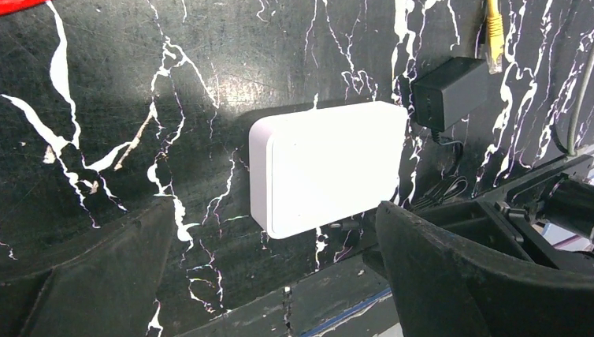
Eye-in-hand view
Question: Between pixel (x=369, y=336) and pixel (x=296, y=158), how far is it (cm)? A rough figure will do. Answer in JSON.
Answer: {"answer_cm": 25}

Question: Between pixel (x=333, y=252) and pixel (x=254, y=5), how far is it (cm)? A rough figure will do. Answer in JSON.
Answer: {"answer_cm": 19}

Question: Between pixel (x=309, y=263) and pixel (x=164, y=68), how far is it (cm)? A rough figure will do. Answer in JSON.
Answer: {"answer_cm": 18}

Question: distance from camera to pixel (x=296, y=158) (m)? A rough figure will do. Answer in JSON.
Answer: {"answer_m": 0.19}

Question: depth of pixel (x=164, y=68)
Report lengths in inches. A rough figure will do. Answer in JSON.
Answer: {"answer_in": 6}

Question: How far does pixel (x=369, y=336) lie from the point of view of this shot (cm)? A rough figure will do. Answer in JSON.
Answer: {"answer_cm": 35}

